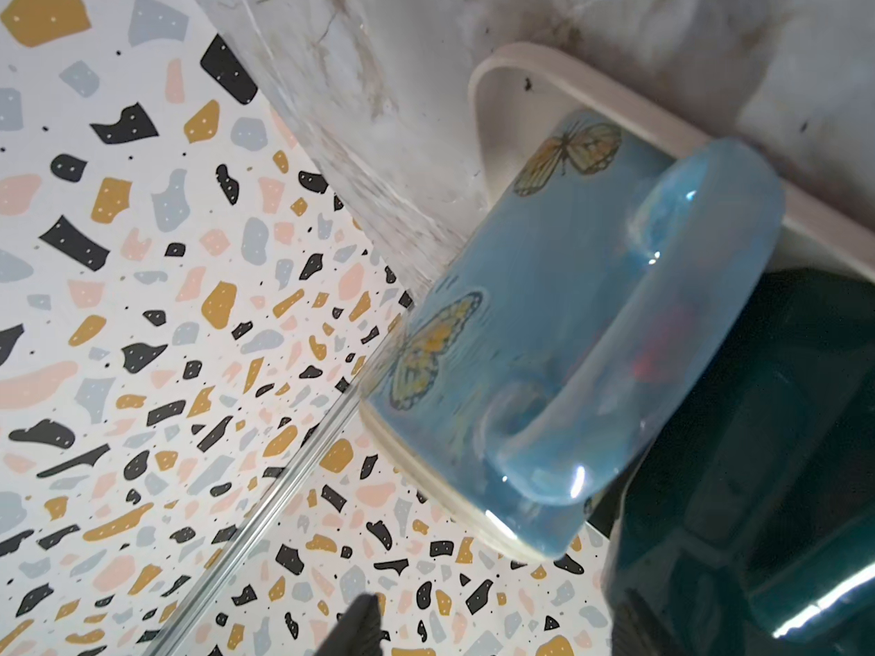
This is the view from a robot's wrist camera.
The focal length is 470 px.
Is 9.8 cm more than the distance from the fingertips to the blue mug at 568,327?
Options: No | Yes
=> Yes
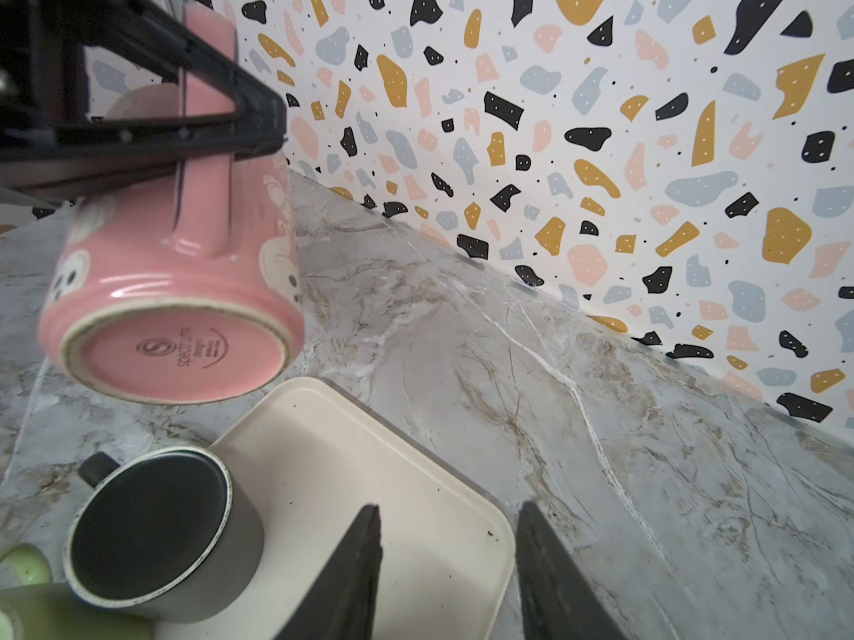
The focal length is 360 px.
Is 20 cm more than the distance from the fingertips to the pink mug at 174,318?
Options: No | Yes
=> Yes
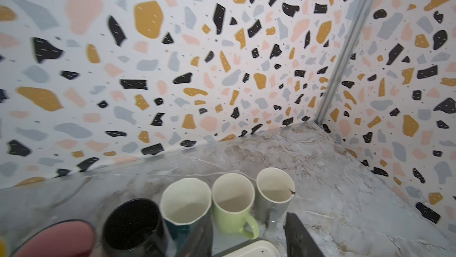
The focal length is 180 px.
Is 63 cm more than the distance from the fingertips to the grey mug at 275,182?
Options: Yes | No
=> Yes
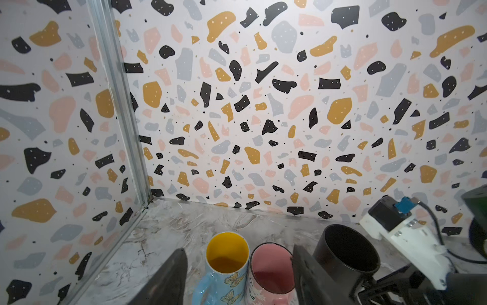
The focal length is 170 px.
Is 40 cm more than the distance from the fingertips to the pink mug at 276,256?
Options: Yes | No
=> Yes
